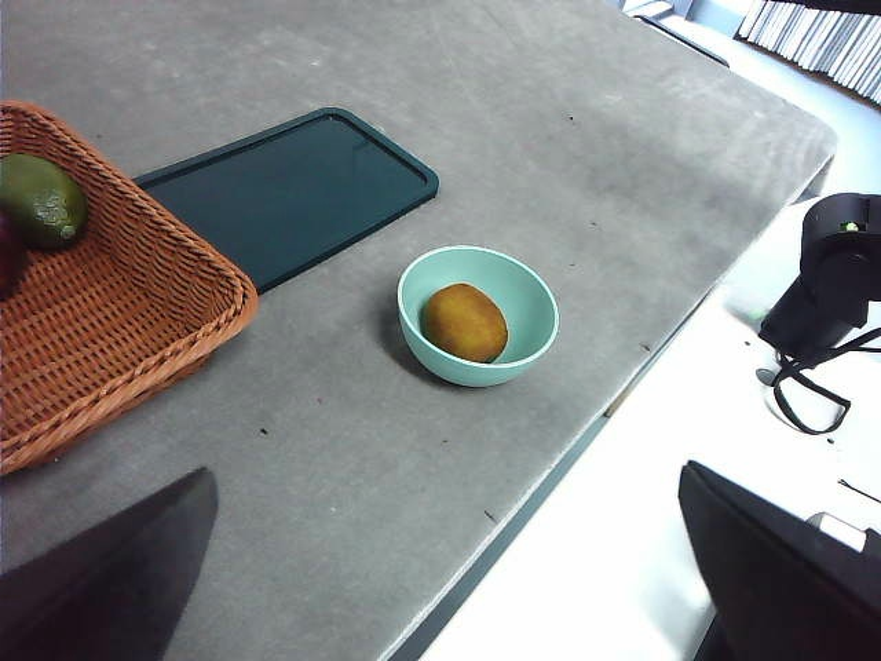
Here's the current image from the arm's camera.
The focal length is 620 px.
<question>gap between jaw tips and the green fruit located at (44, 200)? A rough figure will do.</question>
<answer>43 centimeters.</answer>
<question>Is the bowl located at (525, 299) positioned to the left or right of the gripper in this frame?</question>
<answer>Right.</answer>
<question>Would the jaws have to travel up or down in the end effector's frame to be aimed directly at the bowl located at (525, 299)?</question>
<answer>Down.</answer>
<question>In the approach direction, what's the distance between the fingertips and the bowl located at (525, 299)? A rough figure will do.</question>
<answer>36 centimeters.</answer>
